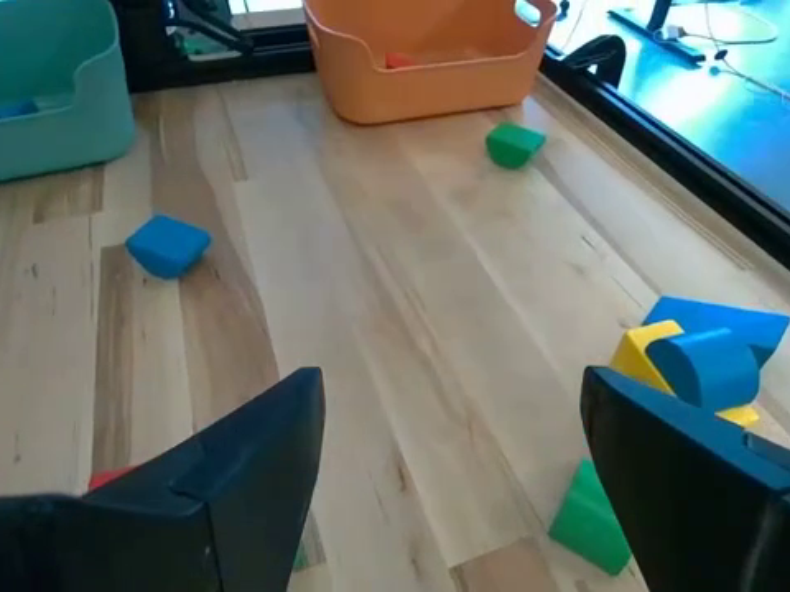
Approach-axis distance from fingertips to the small blue block seen at (165,245), please. 7.9 in
